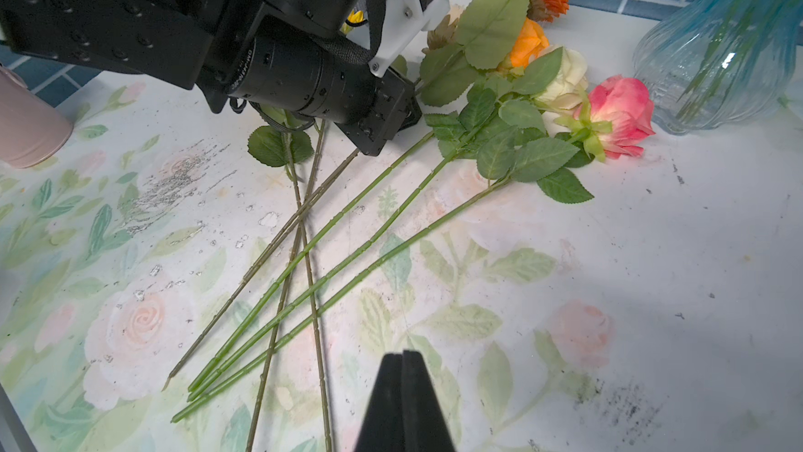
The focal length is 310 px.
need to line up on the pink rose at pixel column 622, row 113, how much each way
20.7 cm right, then 2.0 cm up
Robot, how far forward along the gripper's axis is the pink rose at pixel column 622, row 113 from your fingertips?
22.3 cm
